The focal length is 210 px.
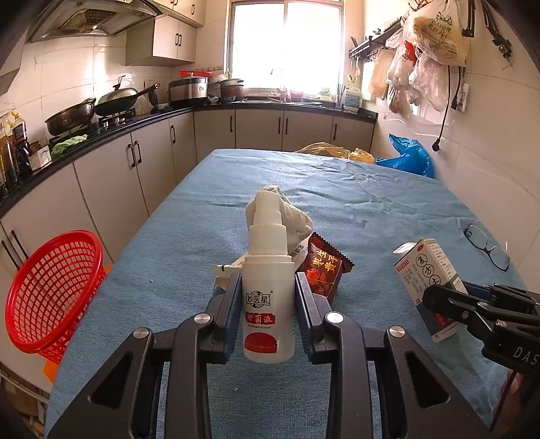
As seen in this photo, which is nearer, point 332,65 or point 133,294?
point 133,294

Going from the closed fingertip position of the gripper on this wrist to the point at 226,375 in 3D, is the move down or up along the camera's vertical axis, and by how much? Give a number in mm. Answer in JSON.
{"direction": "down", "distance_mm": 70}

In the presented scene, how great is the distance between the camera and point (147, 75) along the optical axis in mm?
1295

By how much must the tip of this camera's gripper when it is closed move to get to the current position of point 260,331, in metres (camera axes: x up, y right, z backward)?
(-0.021, -0.004, 0.033)

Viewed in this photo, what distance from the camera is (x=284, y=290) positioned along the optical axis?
10.3cm

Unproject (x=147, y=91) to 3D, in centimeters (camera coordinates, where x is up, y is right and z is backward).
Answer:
(76.1, -69.2, -85.3)

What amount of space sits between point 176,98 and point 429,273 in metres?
1.824

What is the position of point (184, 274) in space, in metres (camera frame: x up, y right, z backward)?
(-0.048, -0.082, -0.186)

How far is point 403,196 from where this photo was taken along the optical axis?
1.215 ft

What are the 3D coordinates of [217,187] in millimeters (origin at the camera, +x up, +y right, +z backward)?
(62, -85, -337)

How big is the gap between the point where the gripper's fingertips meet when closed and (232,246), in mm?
102

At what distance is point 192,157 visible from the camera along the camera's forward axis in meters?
1.570

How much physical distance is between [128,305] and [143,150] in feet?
3.596

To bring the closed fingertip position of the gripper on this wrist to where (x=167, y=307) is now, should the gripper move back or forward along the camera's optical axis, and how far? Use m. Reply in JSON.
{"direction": "forward", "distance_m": 0.023}

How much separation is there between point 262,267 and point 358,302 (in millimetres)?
120

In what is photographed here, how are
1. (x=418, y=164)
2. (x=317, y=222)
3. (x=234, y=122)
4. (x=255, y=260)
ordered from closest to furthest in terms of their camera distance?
(x=255, y=260), (x=317, y=222), (x=418, y=164), (x=234, y=122)

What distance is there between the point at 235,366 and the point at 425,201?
0.465 metres

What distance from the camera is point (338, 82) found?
158.3 centimetres

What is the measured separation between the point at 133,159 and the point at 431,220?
120.9cm

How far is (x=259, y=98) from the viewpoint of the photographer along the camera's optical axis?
167.9 cm

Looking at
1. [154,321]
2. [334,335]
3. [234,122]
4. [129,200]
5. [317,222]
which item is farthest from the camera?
[234,122]

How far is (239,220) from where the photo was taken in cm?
26.4

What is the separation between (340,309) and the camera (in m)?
0.165

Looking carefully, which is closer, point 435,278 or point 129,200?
point 435,278

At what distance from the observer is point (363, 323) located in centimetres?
15.2

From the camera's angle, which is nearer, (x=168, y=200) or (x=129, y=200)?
(x=168, y=200)

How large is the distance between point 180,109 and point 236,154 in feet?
3.737
